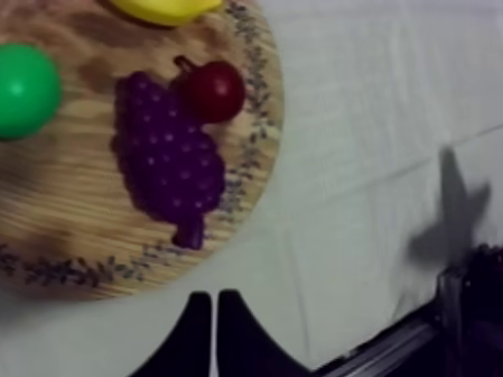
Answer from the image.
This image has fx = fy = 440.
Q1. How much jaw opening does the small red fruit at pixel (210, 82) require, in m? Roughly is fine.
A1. 0.05 m

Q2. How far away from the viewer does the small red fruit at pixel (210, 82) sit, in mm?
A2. 311 mm

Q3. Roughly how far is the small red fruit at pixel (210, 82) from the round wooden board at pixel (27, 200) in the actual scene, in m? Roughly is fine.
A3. 0.17 m

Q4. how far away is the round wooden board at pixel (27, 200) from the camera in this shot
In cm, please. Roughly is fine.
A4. 32 cm

